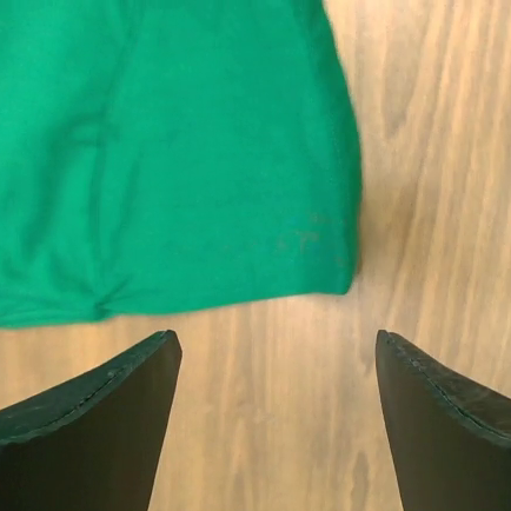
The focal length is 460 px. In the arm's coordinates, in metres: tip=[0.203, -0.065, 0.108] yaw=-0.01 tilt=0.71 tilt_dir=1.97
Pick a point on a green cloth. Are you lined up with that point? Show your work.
Green cloth: pixel (124, 156)
Spot straight below the gripper: (342, 277)
Error right in the image ~ -0.125 m
Error up in the image ~ 0.063 m
Image right, in the arm's axes = (cos(yaw), sin(yaw)) = (cos(-0.01), sin(-0.01)) = (1.000, -0.010)
Image up, in the arm's axes = (-sin(yaw), cos(yaw)) = (0.010, 1.000)
Move = error right * image right + error up * image up = -0.125 * (1.000, -0.010) + 0.063 * (0.010, 1.000) = (-0.124, 0.064) m
New position = tip + move = (0.203, -0.065) + (-0.124, 0.064) = (0.079, -0.001) m
Distance to move = sqrt((-0.124)**2 + 0.064**2) = 0.140 m
Lined up (within 0.02 m)? 0.140 >= 0.02, so no
